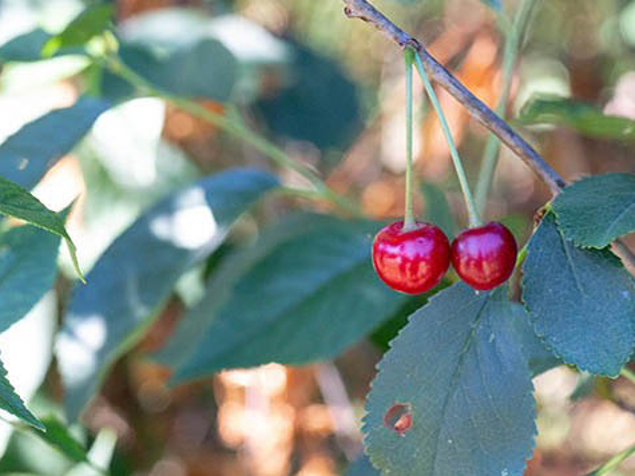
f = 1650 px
Looking through the camera, the red cherry located at x=411, y=257 is about 15 inches away.
